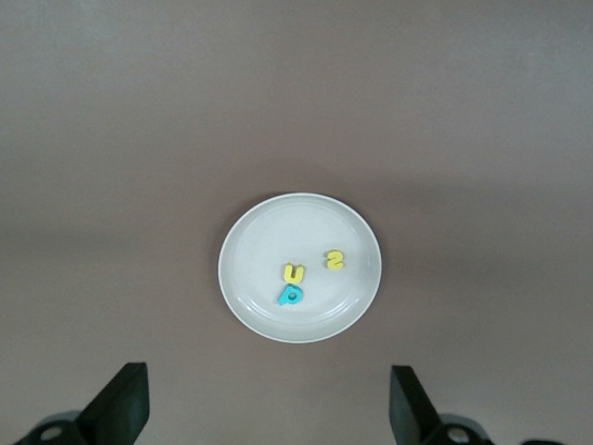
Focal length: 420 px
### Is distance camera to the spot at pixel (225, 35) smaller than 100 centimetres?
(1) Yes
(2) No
1

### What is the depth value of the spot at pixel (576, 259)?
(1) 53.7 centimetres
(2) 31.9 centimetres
1

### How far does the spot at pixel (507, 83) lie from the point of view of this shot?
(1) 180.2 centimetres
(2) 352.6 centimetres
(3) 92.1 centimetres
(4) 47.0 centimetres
4

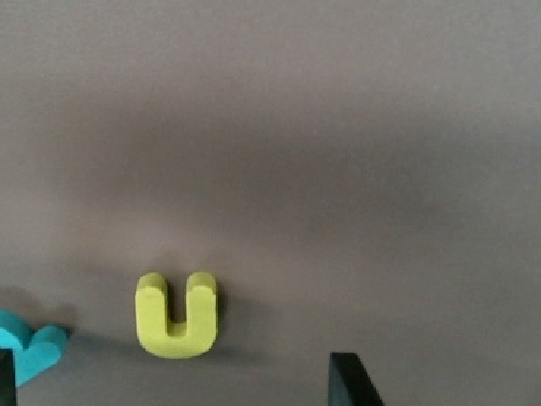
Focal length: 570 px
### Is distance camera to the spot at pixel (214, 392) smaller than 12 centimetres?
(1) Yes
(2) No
2

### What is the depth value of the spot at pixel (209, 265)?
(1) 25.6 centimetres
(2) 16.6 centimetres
2

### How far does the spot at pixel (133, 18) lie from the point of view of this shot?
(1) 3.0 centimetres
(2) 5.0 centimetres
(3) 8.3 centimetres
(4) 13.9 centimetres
4

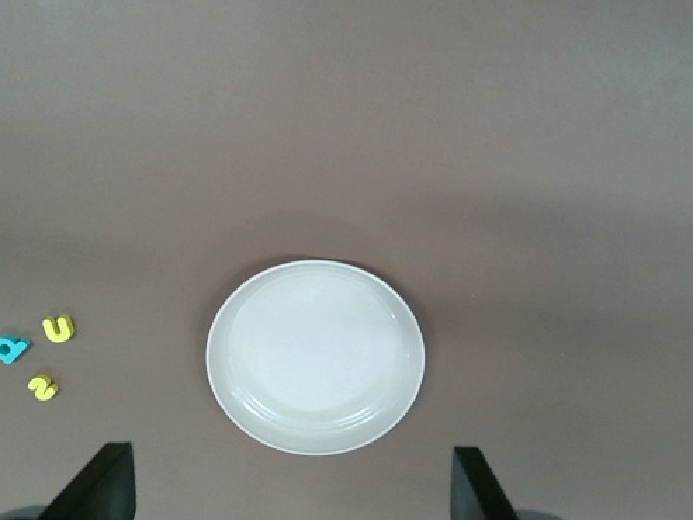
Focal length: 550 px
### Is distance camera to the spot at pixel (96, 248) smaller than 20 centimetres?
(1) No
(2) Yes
1

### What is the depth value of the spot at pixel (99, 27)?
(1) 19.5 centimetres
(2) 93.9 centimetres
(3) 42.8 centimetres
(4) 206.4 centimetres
3

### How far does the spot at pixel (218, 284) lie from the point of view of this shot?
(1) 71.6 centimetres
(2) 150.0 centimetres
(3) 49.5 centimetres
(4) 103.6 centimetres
3

